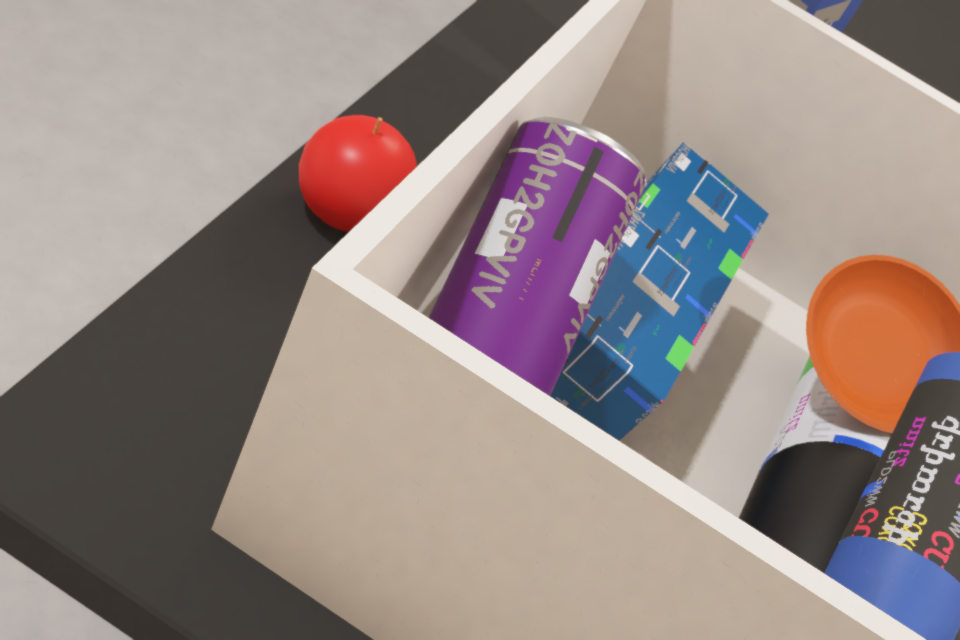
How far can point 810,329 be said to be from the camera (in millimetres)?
664

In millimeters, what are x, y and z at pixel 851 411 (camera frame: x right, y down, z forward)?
(182, 45, 655)

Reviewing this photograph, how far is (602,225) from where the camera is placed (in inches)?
23.79

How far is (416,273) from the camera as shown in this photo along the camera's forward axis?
623mm

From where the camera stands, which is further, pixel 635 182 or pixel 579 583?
pixel 635 182

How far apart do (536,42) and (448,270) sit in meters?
0.322

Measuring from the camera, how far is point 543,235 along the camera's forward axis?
59.4 cm

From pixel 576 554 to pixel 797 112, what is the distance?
38.9 cm

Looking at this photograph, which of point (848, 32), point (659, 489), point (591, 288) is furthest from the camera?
point (848, 32)

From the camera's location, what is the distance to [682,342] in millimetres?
682

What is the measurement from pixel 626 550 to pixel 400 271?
0.541 ft

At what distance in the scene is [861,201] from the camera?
80.6 cm

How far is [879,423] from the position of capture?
2.159 ft

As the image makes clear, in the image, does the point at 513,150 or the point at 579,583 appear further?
the point at 513,150

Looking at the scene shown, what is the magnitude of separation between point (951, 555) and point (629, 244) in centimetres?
24.1

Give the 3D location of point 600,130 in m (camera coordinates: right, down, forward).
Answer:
(0.077, -0.121, 0.857)

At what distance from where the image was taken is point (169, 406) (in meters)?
0.634
